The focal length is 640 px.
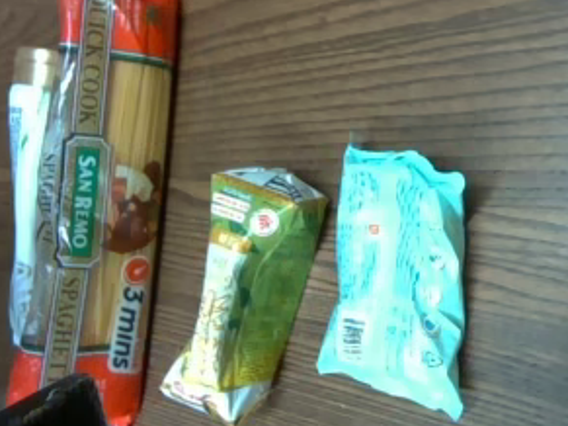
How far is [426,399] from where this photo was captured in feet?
1.027

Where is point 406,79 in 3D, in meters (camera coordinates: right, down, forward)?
(0.068, -0.073, 0.339)

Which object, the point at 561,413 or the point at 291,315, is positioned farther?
the point at 291,315

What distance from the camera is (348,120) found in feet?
1.182

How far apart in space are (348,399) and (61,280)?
0.601 feet

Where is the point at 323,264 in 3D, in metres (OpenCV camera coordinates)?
(0.024, 0.029, 0.369)

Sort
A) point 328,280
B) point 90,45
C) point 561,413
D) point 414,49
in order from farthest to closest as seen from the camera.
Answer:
1. point 90,45
2. point 328,280
3. point 414,49
4. point 561,413

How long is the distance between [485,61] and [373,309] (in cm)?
14.0

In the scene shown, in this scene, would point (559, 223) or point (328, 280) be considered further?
point (328, 280)

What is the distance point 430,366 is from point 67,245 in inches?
8.97

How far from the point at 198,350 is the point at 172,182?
5.22 inches

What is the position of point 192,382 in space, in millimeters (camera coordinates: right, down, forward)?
(-45, 88, 350)

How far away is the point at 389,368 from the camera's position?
12.61 inches

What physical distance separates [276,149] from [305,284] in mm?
83

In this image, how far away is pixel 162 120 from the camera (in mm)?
427

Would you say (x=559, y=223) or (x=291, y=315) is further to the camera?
(x=291, y=315)

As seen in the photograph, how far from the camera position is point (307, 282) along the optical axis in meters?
0.375

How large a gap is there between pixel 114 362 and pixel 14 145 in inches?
6.15

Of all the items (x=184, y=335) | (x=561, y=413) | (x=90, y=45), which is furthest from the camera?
(x=184, y=335)

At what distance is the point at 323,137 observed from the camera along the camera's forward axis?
37.0 cm

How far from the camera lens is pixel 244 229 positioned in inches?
13.09

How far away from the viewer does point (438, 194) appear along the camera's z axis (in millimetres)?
293

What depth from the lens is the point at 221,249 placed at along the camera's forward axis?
336mm
